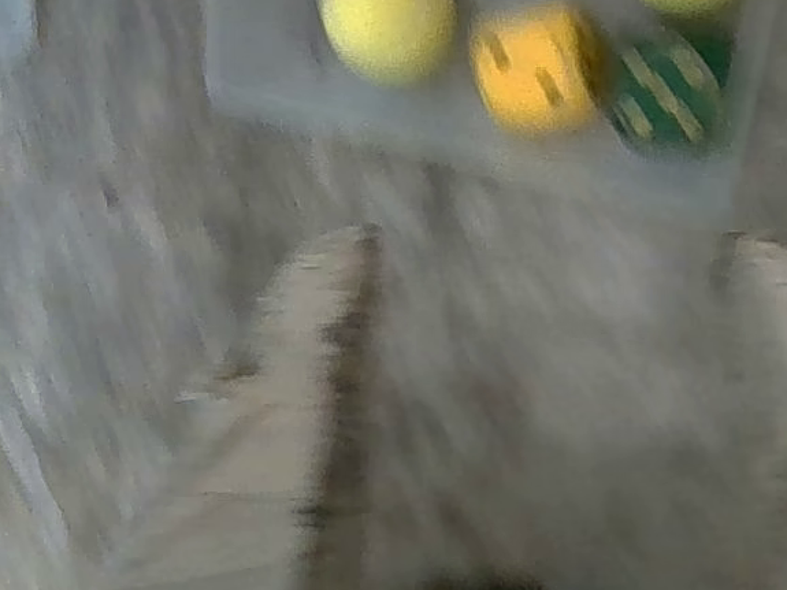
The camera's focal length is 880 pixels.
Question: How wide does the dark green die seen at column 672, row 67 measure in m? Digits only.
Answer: 0.051

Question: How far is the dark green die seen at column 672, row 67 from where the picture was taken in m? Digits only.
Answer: 0.401

